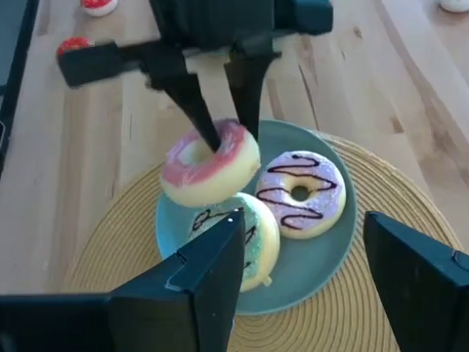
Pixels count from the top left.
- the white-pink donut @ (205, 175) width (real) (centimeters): 7.4
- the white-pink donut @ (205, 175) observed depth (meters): 0.218
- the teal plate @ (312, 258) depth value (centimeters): 28.1
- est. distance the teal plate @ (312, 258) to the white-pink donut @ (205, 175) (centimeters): 12.4
